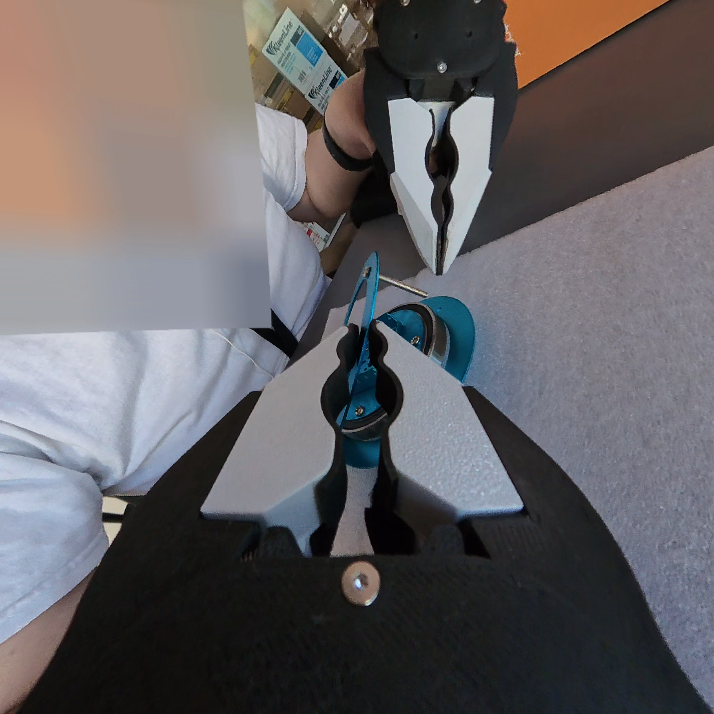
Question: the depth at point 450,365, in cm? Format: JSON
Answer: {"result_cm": 16.9}

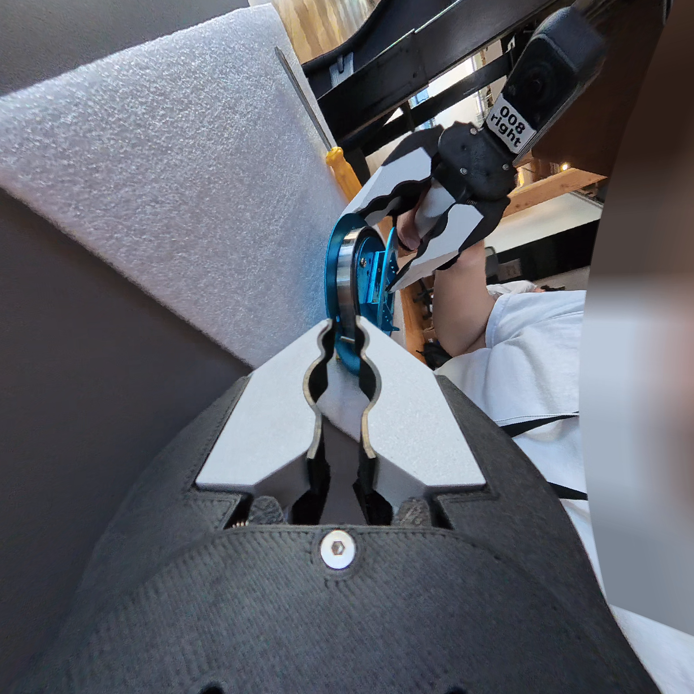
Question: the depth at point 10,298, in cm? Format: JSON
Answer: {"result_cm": 6.9}

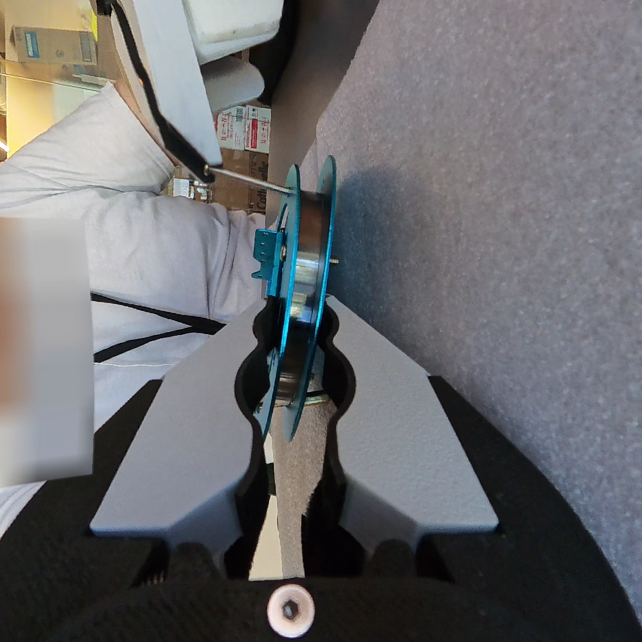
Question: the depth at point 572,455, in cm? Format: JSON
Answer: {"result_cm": 7.3}

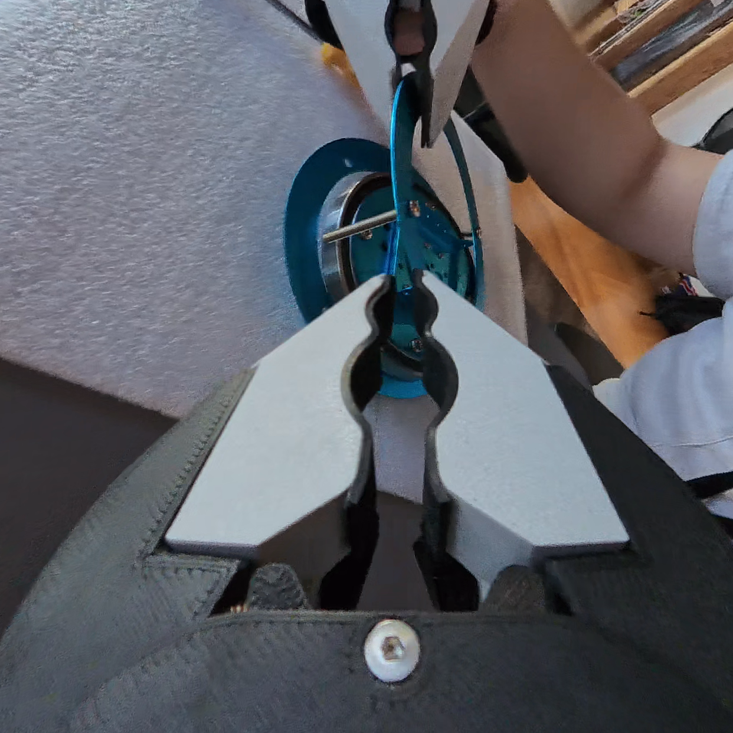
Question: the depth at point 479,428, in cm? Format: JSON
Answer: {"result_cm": 8.2}

